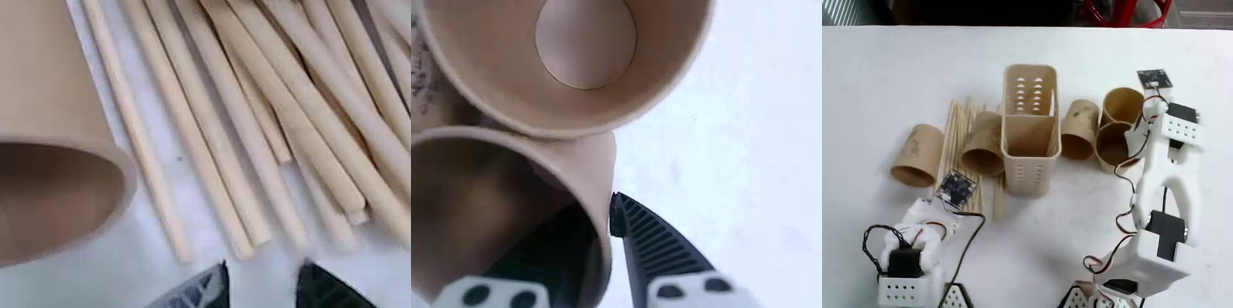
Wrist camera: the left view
Input: Which lies at the greater depth: the spot at column 165, row 107 or the chopsticks at column 340, row 111?
Output: The spot at column 165, row 107
Input: Which lies at the greater depth: the spot at column 14, row 298 or the spot at column 115, row 209?
Output: The spot at column 14, row 298
Input: Which lies at the greater depth: the spot at column 31, row 160 or the spot at column 61, row 107?
Output: The spot at column 31, row 160
Input: Tell me how far into the scene the spot at column 204, row 224 sits, measured from the camera.
Output: 16 cm
Input: For this image, is the spot at column 194, row 253 less than 8 cm away from the camera?
Output: No
Input: Compute the norm of the vector from the chopsticks at column 340, row 111 to the spot at column 31, row 160.
Output: 8 cm
Input: What's the distance between the spot at column 194, row 253 and the spot at column 14, row 298?
Output: 6 cm
